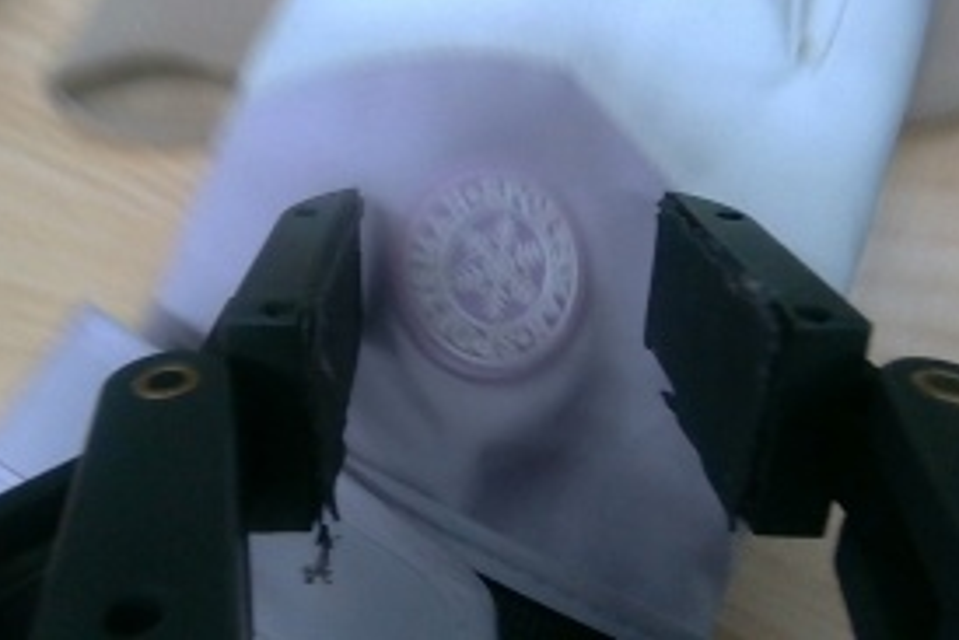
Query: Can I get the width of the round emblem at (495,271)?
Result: 2.4 centimeters
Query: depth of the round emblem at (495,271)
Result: The round emblem at (495,271) sits about 10.2 centimeters away.
